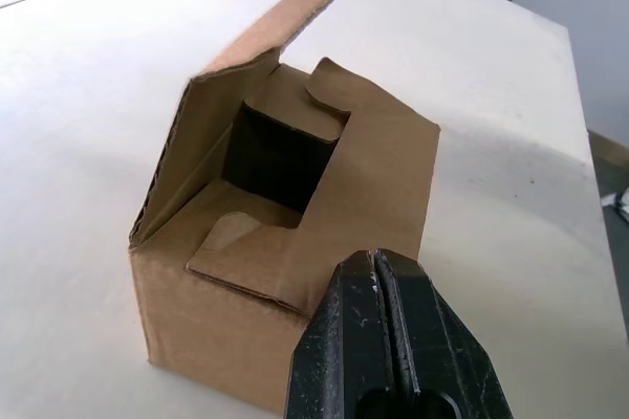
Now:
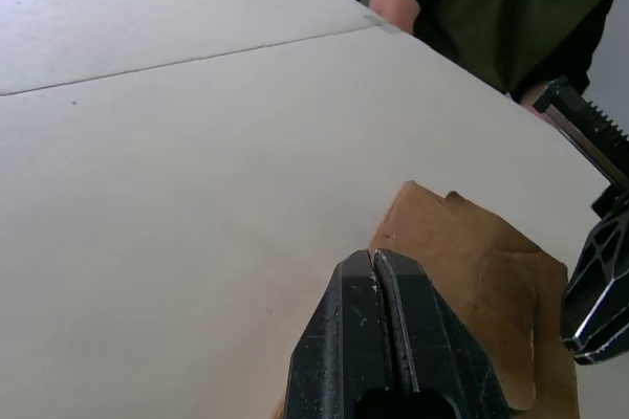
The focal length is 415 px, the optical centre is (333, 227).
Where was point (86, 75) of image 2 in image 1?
out of view
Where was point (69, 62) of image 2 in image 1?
out of view
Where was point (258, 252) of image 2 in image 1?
hidden
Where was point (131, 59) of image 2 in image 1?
out of view
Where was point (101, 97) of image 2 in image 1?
out of view
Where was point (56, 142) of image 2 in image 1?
out of view
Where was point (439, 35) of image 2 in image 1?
out of view
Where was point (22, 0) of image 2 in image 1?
out of view
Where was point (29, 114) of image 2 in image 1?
out of view
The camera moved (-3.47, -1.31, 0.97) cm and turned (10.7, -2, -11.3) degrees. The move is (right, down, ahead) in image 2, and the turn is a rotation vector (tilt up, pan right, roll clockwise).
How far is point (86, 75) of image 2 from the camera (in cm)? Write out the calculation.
Same point in image 1: out of view, so can't triangulate
Depth ≈ 23.3 cm
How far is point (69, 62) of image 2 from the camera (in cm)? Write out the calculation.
Same point in image 1: out of view, so can't triangulate
Depth ≈ 23.6 cm
